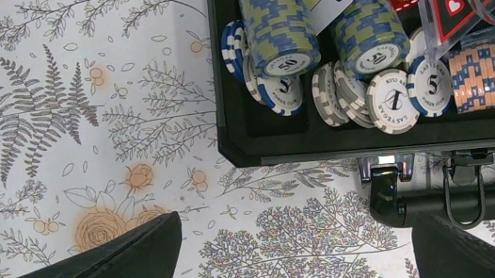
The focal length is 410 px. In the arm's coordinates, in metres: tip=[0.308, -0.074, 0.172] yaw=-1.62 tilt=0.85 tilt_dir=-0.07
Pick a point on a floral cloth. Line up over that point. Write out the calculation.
Floral cloth: at (71, 39)
Spot straight below the gripper: (296, 193)
Gap right in the image ≈ -0.170 m
Gap up in the image ≈ 0.115 m
Image right, in the arm's axes = (cos(yaw), sin(yaw)) = (cos(-1.62), sin(-1.62)) = (-0.049, -0.999)
Image up, in the arm's axes = (-sin(yaw), cos(yaw)) = (0.999, -0.049)
Move = gap right × image right + gap up × image up = -0.170 × (-0.049, -0.999) + 0.115 × (0.999, -0.049) = (0.123, 0.164) m
New position = tip + move = (0.308, -0.074) + (0.123, 0.164) = (0.431, 0.090) m
Length of the move = √(0.123² + 0.164²) = 0.205 m
Already lined up (within 0.02 m)? 0.205 ≥ 0.02, so no
